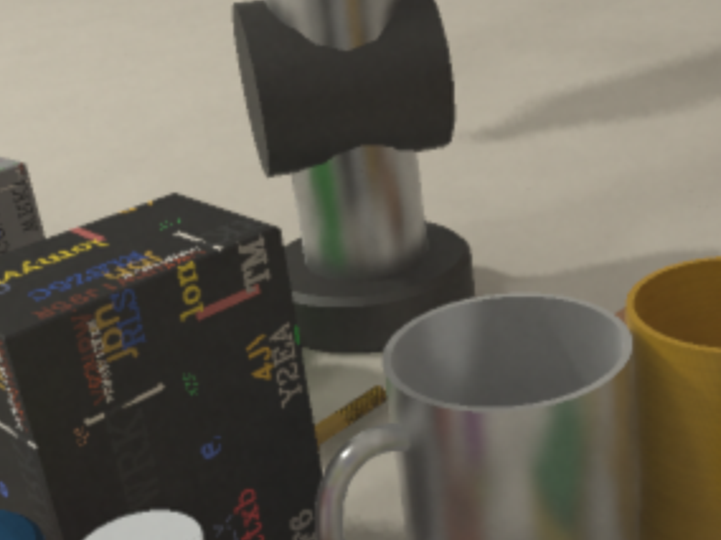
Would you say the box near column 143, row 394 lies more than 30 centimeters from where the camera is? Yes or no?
yes
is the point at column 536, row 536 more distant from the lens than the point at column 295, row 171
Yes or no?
no
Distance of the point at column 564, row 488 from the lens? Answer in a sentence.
I'd estimate 40.0 centimeters.
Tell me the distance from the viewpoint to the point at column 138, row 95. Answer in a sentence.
I'd estimate 124.5 centimeters.
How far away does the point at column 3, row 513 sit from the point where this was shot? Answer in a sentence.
The depth is 37.5 centimeters.
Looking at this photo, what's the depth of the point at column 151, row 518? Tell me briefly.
Roughly 30.1 centimeters from the viewpoint.
